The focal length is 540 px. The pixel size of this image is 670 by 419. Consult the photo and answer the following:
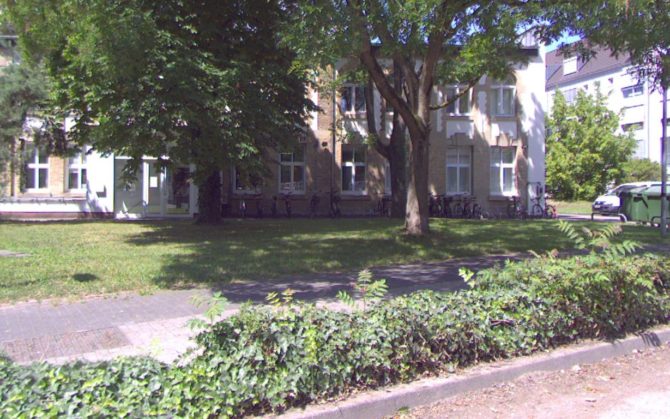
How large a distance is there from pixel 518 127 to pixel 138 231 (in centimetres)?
1940

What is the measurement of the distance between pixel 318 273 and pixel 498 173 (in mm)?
20519

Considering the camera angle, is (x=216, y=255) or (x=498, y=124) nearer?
(x=216, y=255)

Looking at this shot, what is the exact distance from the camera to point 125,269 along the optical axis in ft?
24.8

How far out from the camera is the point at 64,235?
12631mm

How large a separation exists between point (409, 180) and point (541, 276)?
756cm

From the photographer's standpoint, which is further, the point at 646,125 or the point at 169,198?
the point at 646,125

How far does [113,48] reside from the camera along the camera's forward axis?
26.7ft

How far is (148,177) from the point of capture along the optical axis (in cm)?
2209

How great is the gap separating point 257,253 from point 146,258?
73.5 inches

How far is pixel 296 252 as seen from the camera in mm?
9410

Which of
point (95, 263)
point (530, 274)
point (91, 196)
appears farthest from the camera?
point (91, 196)

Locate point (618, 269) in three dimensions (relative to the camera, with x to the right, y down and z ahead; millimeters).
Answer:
(2581, 516, 5304)

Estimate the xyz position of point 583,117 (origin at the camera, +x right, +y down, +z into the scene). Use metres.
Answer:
(17.29, -6.27, 39.65)

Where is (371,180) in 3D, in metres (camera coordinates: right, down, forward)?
(1.64, -1.32, 25.46)

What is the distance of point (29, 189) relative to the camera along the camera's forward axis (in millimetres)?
22902

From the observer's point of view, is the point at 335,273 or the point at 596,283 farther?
the point at 335,273

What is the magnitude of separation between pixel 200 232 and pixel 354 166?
55.3ft

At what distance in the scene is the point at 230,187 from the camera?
24596 mm

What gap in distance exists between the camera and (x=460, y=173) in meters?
26.9

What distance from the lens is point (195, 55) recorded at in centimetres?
1195

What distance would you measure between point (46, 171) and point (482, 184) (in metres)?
20.3

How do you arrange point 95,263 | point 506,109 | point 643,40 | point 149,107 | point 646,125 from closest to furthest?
point 643,40
point 95,263
point 149,107
point 506,109
point 646,125
